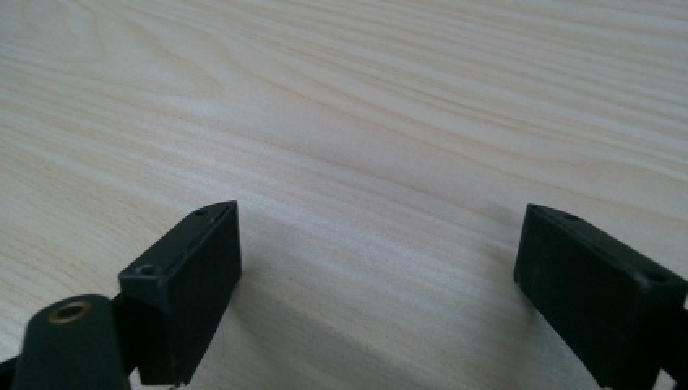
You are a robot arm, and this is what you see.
The distance from the camera to the spot at pixel (111, 264) is 10.4 cm.
As far as I can tell, the spot at pixel (202, 33) is 15.4 cm from the camera.
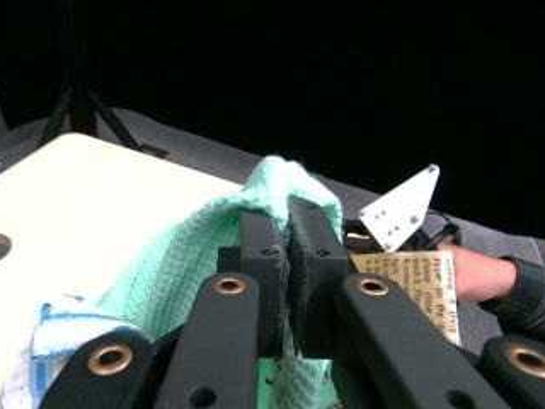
The distance from the camera to the spot at pixel (378, 50) is 102.8 cm.
As far as I can tell, the spot at pixel (171, 121) is 144.1 cm from the camera.
